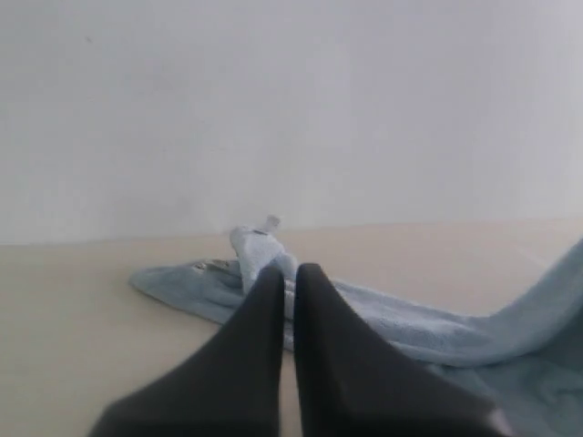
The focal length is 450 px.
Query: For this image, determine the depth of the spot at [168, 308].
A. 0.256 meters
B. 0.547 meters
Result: B.
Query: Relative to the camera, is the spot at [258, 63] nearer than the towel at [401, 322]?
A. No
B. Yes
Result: A.
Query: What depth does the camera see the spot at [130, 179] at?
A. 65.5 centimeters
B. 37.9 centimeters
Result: A.
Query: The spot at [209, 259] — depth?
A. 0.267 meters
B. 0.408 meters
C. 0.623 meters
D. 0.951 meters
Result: C.
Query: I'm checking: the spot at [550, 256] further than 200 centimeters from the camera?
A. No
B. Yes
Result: A.
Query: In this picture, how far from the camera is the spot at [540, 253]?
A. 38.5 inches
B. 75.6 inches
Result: A.
